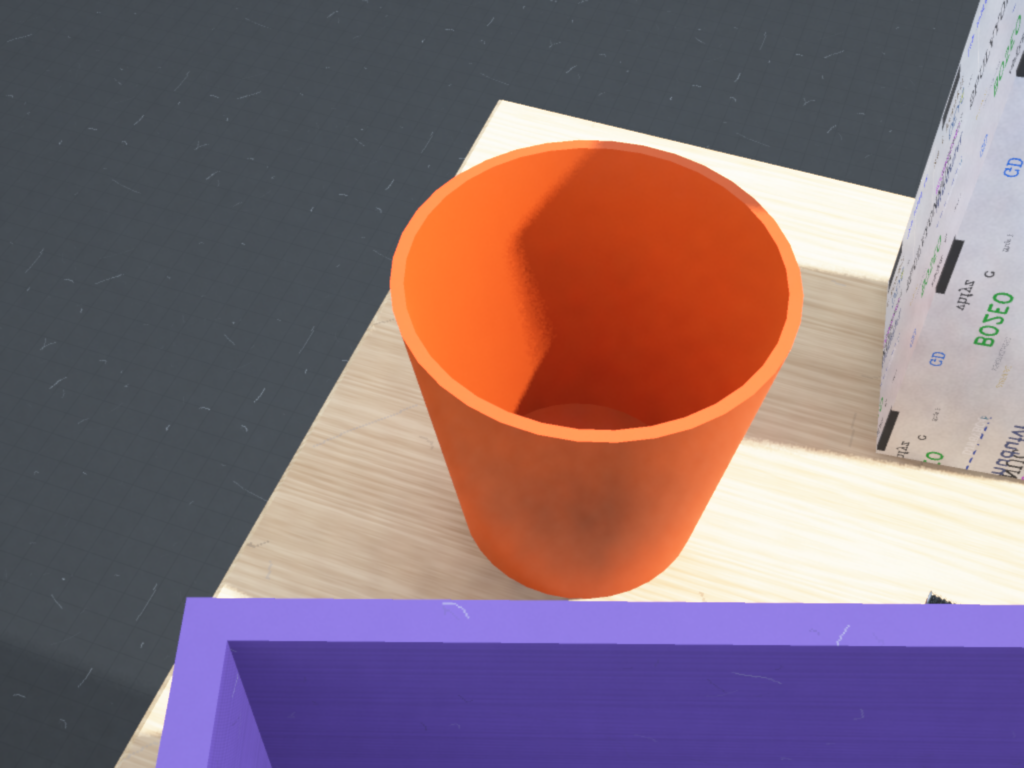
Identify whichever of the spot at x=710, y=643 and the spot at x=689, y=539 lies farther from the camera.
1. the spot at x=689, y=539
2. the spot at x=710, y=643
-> 1
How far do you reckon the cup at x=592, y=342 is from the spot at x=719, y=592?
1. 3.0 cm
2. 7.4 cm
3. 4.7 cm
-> 2
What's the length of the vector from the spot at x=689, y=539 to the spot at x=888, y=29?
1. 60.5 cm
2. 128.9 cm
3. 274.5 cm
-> 2
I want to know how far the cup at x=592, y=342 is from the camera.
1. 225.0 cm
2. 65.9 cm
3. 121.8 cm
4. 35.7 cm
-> 4
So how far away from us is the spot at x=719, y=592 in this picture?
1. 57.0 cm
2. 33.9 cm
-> 2
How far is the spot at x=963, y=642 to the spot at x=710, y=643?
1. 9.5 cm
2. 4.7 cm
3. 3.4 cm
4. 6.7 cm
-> 2
